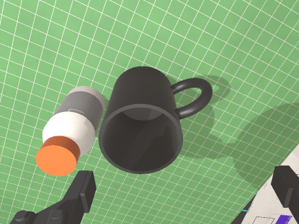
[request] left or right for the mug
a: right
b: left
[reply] b
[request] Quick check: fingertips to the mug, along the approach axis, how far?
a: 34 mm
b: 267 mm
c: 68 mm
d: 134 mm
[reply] d
